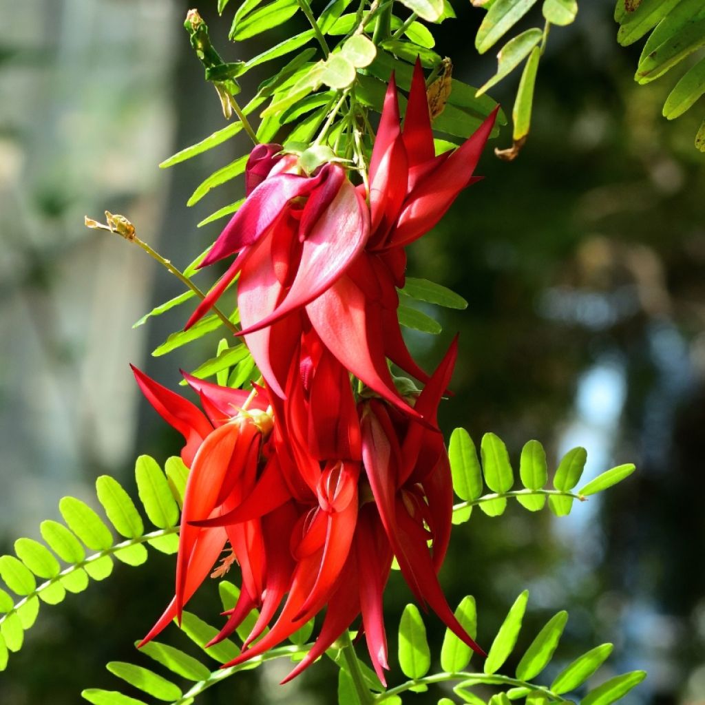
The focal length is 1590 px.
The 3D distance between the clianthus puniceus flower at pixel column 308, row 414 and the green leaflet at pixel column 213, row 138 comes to 4.4 inches.
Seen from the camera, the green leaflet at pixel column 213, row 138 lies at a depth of 18.3 inches.
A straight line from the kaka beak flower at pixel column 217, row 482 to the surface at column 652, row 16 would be 6.9 inches long.
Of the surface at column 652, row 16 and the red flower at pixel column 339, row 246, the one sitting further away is the surface at column 652, row 16.
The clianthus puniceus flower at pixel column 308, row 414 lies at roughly 15.3 inches from the camera.
